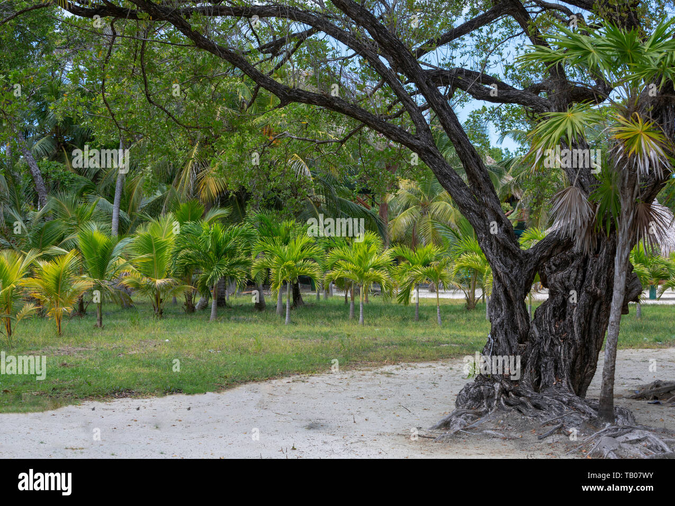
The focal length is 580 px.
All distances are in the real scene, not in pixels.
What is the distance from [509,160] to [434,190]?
4.07 metres

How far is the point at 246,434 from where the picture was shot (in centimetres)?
646

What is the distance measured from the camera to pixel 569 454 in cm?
589

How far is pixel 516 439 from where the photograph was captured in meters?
6.46

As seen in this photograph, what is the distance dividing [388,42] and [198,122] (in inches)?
124

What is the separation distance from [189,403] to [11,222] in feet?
47.7

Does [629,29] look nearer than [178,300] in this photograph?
Yes

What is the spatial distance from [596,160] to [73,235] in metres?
15.9

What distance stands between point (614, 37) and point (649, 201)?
2.02 metres

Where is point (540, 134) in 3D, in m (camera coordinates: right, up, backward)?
(2.17, 1.26, -6.18)

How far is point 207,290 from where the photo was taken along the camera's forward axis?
17847mm

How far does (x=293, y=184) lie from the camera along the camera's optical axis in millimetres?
11794

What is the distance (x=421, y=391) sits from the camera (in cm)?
916

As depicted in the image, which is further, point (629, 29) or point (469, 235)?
point (469, 235)

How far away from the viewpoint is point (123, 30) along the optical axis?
814 cm

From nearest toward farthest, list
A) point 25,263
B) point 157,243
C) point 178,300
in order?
point 25,263
point 157,243
point 178,300

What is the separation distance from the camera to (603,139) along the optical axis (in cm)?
775

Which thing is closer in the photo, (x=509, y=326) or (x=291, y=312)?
(x=509, y=326)

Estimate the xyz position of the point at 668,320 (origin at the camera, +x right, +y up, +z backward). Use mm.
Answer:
(10825, -2205, -18910)

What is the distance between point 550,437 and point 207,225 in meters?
12.8

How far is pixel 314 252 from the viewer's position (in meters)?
16.6

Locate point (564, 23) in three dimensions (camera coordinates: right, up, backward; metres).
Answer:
(3.42, 3.47, -8.74)

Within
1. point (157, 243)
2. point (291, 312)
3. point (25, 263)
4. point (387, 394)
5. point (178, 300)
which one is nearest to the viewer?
point (387, 394)
